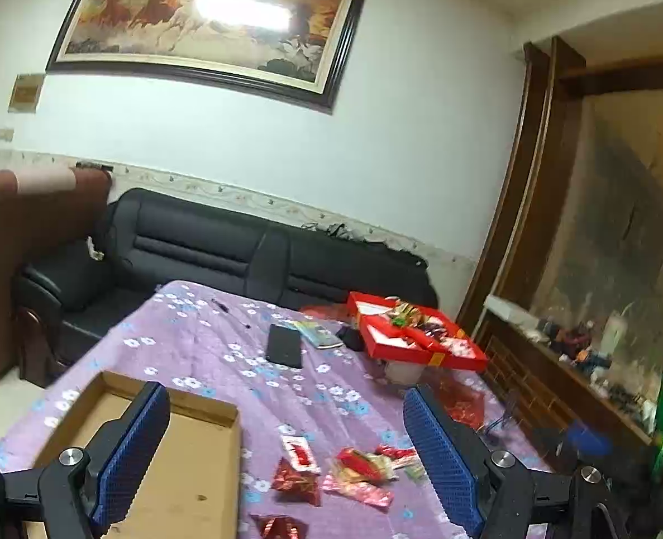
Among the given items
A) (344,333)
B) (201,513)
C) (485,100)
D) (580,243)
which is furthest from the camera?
(485,100)

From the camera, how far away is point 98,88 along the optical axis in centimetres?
156.6

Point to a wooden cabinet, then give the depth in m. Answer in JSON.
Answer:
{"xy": [559, 381], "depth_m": 1.060}

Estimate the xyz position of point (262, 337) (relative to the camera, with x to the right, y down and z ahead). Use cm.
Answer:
(-15.1, 15.0, 74.1)

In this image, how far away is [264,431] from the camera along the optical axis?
0.454m

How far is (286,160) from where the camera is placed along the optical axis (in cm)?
188.0

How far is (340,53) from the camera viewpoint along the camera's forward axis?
1758mm

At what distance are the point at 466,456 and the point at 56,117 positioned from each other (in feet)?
8.351

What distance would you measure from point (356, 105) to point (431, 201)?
2.387ft

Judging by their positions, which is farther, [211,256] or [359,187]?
[359,187]

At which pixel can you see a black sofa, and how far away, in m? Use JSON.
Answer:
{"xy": [235, 255], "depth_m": 1.699}

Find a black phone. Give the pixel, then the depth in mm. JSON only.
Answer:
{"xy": [284, 346], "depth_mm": 722}

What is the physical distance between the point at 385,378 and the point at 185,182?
1613 millimetres

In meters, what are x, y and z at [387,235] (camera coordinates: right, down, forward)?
(0.341, -0.207, 2.058)

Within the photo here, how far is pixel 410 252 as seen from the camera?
6.865 feet

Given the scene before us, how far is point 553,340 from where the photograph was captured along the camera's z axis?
1.288m

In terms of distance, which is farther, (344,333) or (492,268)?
(492,268)

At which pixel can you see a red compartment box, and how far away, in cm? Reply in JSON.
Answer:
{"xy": [414, 333], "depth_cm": 66.8}

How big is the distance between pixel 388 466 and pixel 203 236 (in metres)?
1.495

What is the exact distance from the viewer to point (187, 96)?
1696 millimetres

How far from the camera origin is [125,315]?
4.170 feet

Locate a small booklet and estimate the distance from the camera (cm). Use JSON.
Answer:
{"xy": [319, 334], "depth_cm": 84.0}
